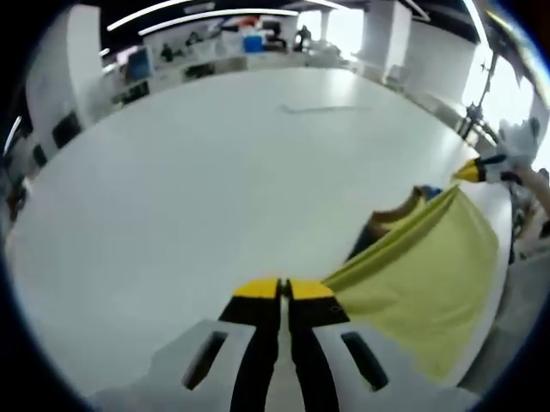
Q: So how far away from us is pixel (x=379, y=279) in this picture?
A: about 14.0 cm
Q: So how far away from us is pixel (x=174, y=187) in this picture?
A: about 21.6 cm
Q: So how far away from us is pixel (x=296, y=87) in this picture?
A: about 50.8 cm
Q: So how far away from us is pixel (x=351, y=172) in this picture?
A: about 24.9 cm
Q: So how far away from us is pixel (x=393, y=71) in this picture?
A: about 247.5 cm
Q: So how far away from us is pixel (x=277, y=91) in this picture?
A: about 47.3 cm
